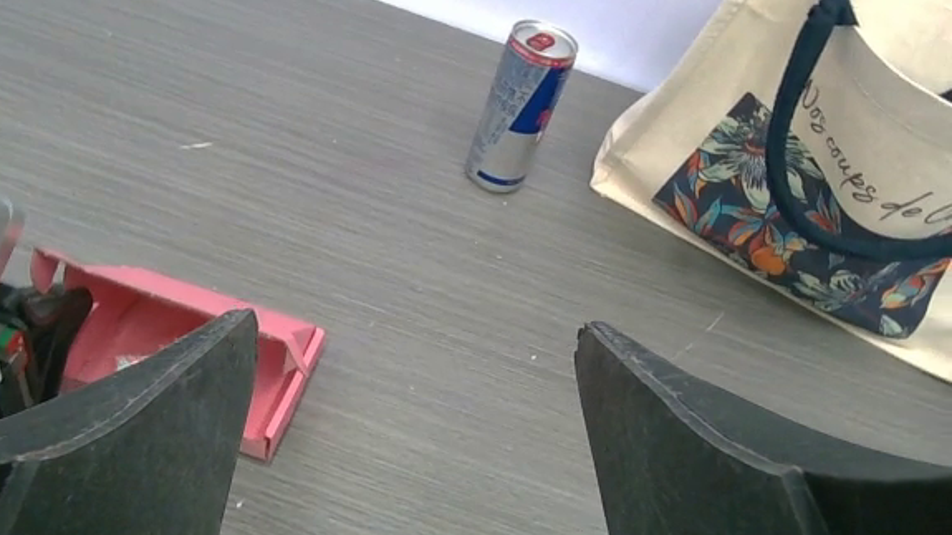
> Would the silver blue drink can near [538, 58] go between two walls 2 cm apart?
no
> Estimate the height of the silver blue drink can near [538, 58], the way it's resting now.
13.5 cm
